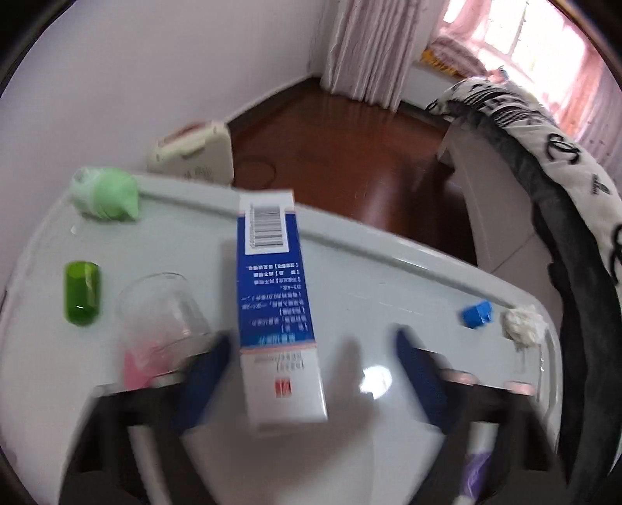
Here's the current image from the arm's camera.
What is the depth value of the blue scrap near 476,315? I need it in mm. around 153 millimetres
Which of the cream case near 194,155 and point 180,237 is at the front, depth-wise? point 180,237
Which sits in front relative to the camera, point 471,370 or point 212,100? point 471,370
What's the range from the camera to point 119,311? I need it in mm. around 128 millimetres
